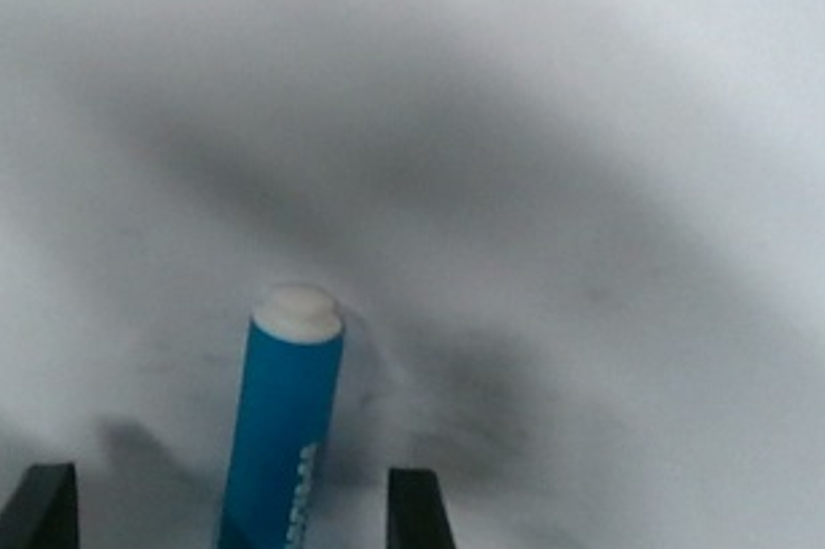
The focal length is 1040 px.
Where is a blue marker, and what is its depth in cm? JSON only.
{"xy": [290, 368], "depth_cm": 17.3}
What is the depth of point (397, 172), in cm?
17.8
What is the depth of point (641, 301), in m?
0.179
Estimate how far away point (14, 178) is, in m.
0.183
